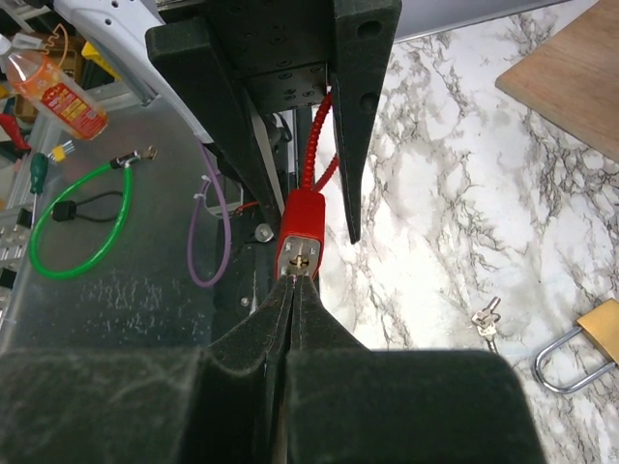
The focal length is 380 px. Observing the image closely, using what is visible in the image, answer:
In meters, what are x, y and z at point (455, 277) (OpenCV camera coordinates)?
(0.172, 0.053, 0.456)

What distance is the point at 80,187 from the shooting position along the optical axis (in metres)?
0.696

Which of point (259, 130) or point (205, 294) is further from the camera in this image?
point (205, 294)

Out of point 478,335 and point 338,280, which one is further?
point 338,280

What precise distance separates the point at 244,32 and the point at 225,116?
0.101 feet

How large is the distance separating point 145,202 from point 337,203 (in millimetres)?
331

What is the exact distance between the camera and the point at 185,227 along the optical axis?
0.593m

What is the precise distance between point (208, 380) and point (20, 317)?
0.745m

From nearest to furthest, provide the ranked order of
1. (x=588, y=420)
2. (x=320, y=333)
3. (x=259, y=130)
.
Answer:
(x=320, y=333), (x=259, y=130), (x=588, y=420)

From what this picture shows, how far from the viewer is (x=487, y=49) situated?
0.587 metres

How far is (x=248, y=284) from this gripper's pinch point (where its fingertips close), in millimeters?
386

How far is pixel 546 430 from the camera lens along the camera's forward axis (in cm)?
37.1

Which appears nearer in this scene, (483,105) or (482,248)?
(482,248)

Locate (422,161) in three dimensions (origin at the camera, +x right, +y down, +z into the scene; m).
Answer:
(0.155, -0.102, 0.535)

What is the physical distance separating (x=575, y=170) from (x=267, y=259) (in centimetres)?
41.4

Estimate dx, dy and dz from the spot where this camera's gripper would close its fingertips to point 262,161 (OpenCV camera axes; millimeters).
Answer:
(-16, -52, 19)

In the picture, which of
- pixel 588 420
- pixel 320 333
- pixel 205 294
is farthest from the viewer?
pixel 205 294

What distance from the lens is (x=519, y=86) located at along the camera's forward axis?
0.531m

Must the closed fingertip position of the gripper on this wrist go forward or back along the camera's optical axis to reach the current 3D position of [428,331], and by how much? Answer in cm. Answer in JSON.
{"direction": "forward", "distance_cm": 29.0}

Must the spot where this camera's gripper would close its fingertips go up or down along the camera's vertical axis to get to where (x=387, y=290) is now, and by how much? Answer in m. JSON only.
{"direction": "down", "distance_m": 0.050}

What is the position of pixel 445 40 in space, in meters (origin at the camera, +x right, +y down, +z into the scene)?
(0.219, -0.318, 0.618)

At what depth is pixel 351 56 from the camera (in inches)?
5.18

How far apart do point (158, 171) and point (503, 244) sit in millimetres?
554

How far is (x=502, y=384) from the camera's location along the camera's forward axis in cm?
3.2

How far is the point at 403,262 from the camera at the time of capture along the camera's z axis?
1.577 feet

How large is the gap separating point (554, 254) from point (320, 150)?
0.345 meters

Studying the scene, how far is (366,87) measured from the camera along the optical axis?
145 millimetres
